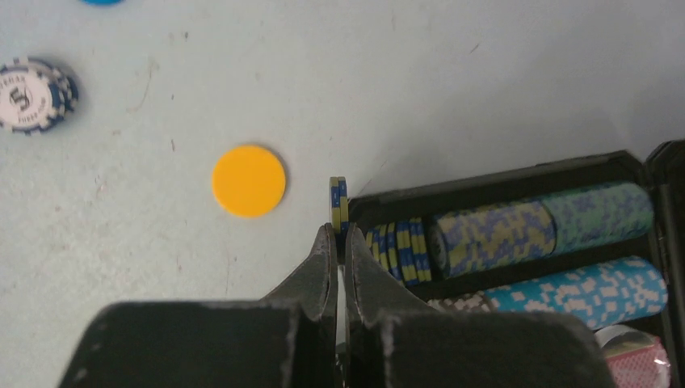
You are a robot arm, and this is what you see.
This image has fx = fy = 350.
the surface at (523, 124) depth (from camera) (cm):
27
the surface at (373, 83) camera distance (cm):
26
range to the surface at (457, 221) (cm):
20
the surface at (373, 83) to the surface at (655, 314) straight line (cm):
25
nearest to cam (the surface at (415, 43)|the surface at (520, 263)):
surface at (520, 263)
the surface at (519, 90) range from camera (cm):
27
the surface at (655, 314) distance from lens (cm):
23
